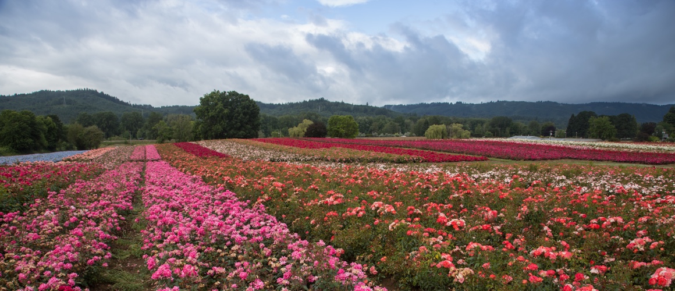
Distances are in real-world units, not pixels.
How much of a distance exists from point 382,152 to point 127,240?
17463 mm

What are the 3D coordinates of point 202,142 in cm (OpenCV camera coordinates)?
(-1661, -32, 4066)

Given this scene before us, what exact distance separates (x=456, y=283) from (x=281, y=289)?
1.83 m

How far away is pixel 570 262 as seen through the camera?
364cm

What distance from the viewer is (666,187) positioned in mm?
8945

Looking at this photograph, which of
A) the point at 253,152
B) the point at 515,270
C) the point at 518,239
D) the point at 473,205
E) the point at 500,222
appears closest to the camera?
the point at 515,270

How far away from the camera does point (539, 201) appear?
18.9 ft

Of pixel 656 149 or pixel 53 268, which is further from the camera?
pixel 656 149

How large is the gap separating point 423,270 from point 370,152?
714 inches

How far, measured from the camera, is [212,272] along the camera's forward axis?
13.1 ft

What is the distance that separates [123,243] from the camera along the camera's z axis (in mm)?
6266

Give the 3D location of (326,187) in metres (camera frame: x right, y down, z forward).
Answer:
(-0.27, 1.00, 8.00)

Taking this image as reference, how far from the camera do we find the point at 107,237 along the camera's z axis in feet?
17.9

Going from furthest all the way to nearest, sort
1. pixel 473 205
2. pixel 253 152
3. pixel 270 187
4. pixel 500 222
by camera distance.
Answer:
pixel 253 152, pixel 270 187, pixel 473 205, pixel 500 222

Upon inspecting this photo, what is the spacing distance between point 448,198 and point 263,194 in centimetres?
394

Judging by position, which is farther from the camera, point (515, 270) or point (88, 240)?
point (88, 240)

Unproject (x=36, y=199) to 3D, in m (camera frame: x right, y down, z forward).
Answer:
(-6.68, 1.20, 7.36)

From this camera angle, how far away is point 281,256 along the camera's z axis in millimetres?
4500

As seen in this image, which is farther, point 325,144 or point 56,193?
point 325,144

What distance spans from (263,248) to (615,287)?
3.88 meters

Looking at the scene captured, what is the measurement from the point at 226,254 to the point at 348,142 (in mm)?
31572

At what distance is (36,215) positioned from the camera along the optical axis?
6457 millimetres

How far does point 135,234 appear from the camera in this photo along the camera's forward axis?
6.91m
